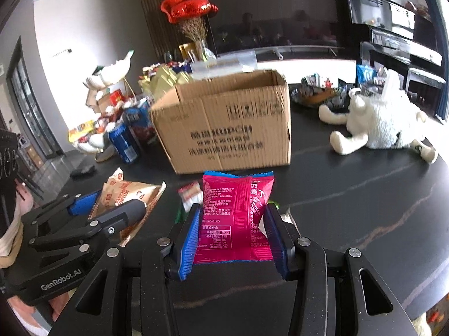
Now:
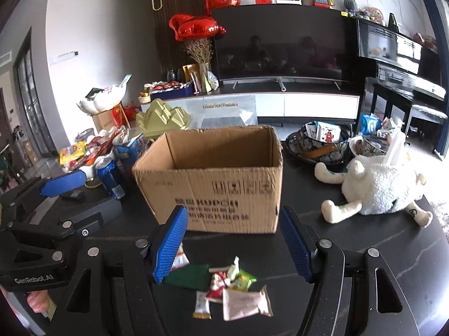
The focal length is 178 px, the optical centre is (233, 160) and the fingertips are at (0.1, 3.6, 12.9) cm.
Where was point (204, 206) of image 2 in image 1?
[220, 136]
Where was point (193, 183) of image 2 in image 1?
[209, 111]
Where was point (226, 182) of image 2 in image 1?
[239, 105]
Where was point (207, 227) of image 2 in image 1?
[223, 165]
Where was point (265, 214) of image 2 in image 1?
[278, 139]
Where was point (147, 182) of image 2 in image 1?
[163, 120]
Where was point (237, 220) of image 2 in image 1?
[252, 150]
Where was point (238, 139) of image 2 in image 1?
[245, 82]
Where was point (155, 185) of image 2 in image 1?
[171, 121]
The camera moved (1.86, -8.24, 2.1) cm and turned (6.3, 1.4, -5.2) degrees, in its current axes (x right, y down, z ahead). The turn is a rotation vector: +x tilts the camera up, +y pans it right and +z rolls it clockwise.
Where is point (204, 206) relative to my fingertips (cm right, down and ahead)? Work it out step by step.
Same point in image 1: (220, 136)
Lens distortion: small
Without the rotation = (220, 136) rotated by (-6.3, -1.4, 5.2) degrees = (217, 154)
Shift in y = 154 - 206 = -52 px
Pixels from centre = 154 - 160 = -6 px
Depth = (focal length * move down - pixels from centre * move ahead) / shift = (178 * (-8.24) - (-6) * 2.1) / (-52) = (-1466.72 - (-12.6)) / (-52) = -1454.12 / (-52) = 28.0 cm
Right of the camera ~ -4.7 cm
Down from the camera ~ 7.6 cm
Offset = (right, down, depth) - fingertips = (-4.7, 7.6, 28.0) - (0.1, 3.6, 12.9) = (-4.8, 4.0, 15.1) cm
Would the fingertips close on that exact spot? no
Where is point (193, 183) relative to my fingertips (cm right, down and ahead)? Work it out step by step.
Same point in image 1: (209, 111)
Lens distortion: small
Without the rotation = (209, 111) rotated by (-6.3, -1.4, 5.2) degrees = (209, 129)
Shift in y = 129 - 183 = -54 px
Pixels from centre = 129 - 160 = -31 px
Depth = (focal length * move down - pixels from centre * move ahead) / shift = (178 * (-8.24) - (-31) * 2.1) / (-54) = (-1466.72 - (-65.1)) / (-54) = -1401.62 / (-54) = 26.0 cm
Right of the camera ~ -5.9 cm
Down from the camera ~ 3.5 cm
Offset = (right, down, depth) - fingertips = (-5.9, 3.5, 26.0) - (0.1, 3.6, 12.9) = (-6.0, -0.1, 13.1) cm
Would the fingertips close on that exact spot? no
